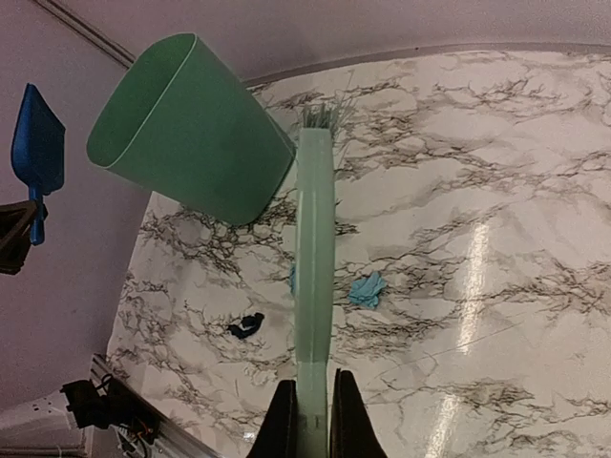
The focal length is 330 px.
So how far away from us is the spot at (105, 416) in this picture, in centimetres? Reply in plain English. Seen from the camera, the spot at (105, 416) lies at a depth of 46.2 centimetres.
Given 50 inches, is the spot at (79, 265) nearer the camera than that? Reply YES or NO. YES
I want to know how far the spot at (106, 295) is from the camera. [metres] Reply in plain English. The camera sees the spot at (106, 295) at a depth of 0.728 metres.
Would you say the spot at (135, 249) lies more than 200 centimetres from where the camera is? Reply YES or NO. NO
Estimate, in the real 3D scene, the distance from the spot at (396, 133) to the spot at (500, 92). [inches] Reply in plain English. Taking depth into account, the spot at (396, 133) and the spot at (500, 92) are 6.9 inches apart.
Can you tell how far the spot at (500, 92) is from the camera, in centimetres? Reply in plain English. The camera is separated from the spot at (500, 92) by 39.0 centimetres.
